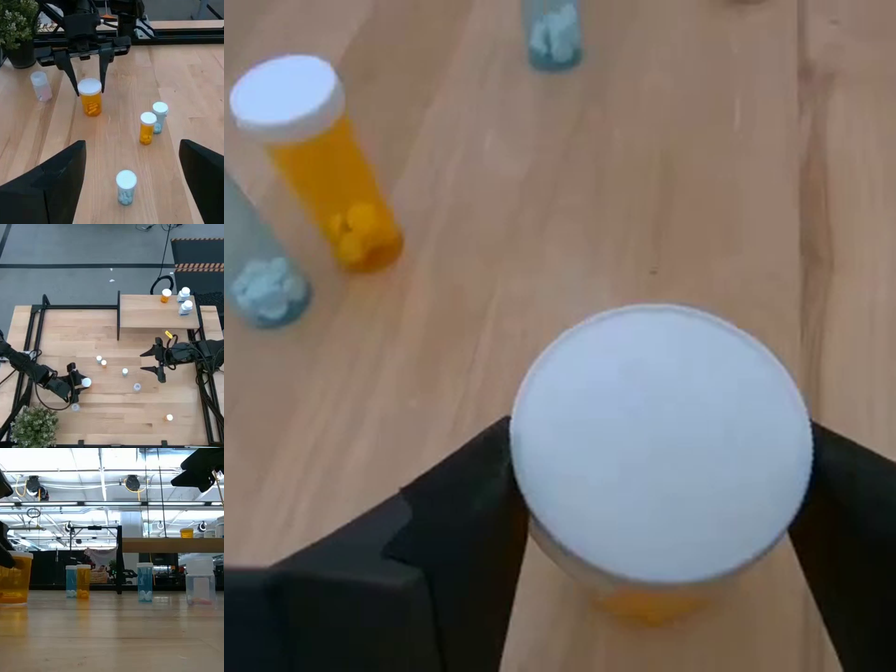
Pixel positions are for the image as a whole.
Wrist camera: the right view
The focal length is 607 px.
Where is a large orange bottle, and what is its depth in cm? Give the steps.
Pixel: (658, 465)
Opposite edges: (551, 559), (764, 346)
Size in pixels = √((764 − 551)² + (559 − 346)²) = 301 px
True size ≈ 4.6 cm
Depth = focal length × true size ÷ size in pixels = 607 × 4.6 ÷ 301 = 9.3 cm
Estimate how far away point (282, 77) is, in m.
0.15
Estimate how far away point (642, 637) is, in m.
0.14
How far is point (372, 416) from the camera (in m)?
0.17
